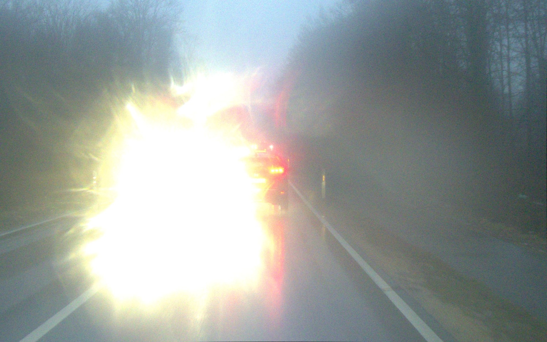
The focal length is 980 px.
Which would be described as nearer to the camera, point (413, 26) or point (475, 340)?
point (475, 340)

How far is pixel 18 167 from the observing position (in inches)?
1681

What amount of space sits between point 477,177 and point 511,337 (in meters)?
31.0

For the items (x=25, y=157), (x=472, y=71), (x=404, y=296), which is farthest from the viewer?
(x=25, y=157)

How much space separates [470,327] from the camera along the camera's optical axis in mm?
8921

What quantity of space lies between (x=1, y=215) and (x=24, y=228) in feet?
12.1

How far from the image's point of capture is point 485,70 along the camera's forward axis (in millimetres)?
37454

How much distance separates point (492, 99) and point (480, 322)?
95.5 feet

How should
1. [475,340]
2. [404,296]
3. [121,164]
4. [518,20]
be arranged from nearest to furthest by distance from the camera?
1. [475,340]
2. [404,296]
3. [518,20]
4. [121,164]

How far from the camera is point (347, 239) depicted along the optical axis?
58.3ft

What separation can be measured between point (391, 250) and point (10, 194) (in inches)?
1192

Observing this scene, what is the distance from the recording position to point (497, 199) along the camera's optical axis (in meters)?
37.0

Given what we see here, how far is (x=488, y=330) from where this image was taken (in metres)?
8.84

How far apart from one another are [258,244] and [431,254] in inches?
388

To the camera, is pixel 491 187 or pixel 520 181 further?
pixel 520 181

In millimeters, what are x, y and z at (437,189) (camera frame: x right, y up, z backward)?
(7218, -968, -42421)

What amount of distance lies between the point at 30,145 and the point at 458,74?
63.0 feet

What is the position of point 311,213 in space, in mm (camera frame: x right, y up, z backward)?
(1013, -1147, -24847)

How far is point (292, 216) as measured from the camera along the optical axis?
25.0 m

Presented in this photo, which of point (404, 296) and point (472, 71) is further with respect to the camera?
point (472, 71)

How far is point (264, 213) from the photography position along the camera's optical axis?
2498 cm

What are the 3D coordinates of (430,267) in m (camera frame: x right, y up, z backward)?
(2.19, -1.36, -13.46)

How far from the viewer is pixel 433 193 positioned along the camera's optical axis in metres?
42.2
